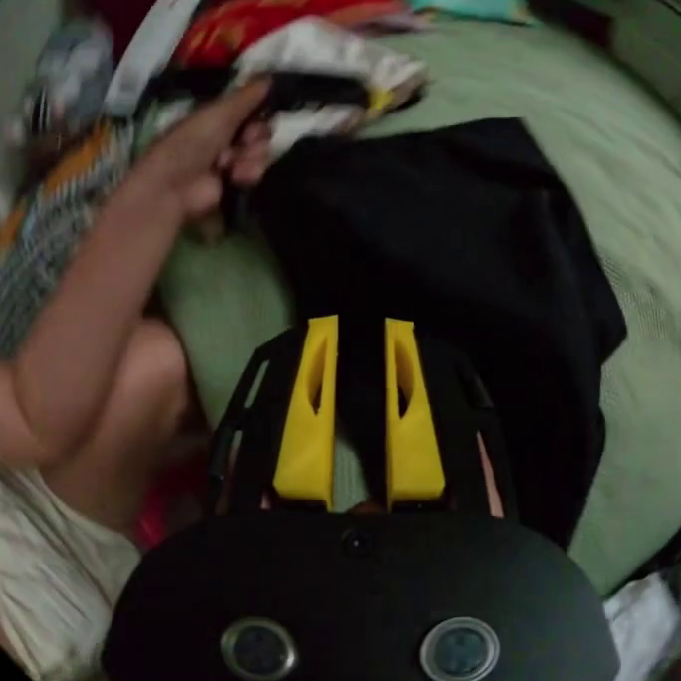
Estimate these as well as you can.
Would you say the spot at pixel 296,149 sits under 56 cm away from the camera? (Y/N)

Y

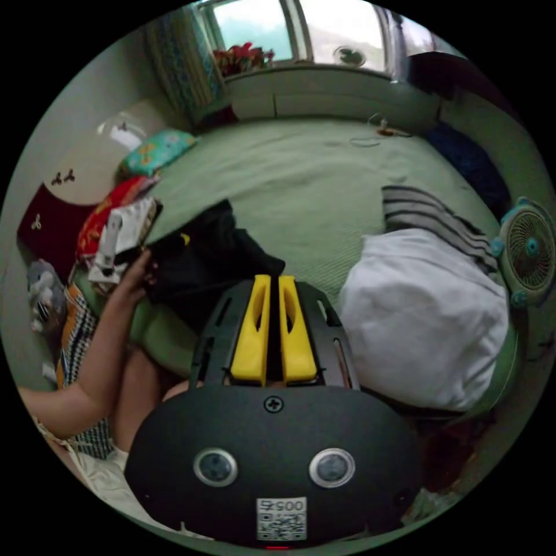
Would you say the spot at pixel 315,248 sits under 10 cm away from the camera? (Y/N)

N

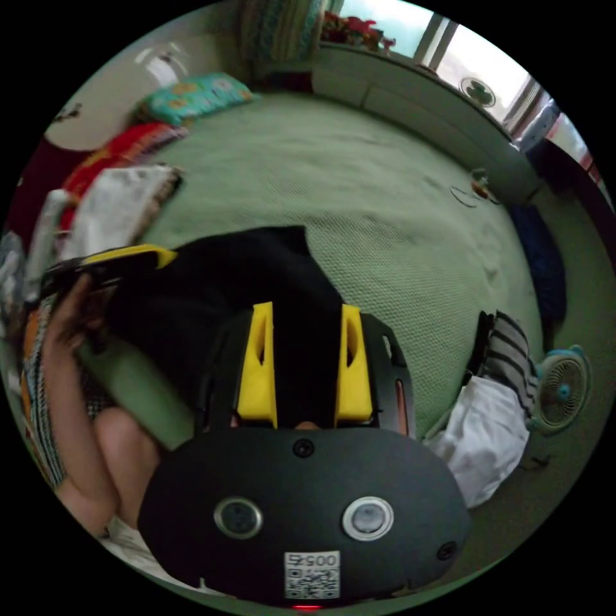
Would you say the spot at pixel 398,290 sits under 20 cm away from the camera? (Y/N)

N

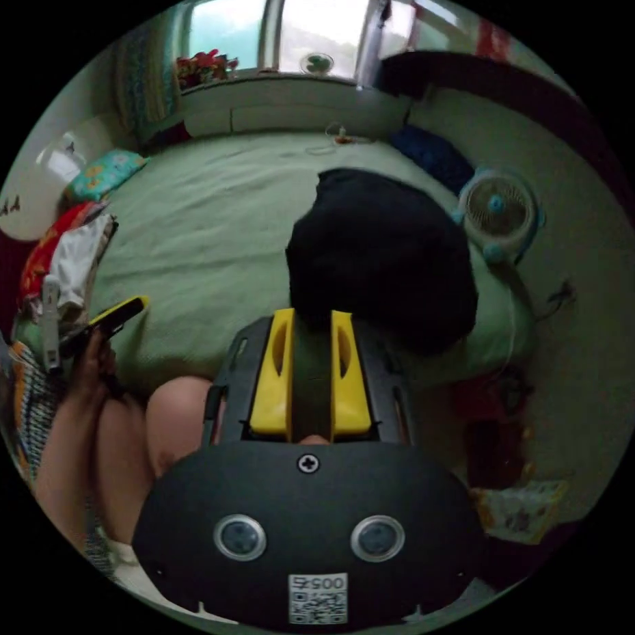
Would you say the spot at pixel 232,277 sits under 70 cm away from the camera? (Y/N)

Y

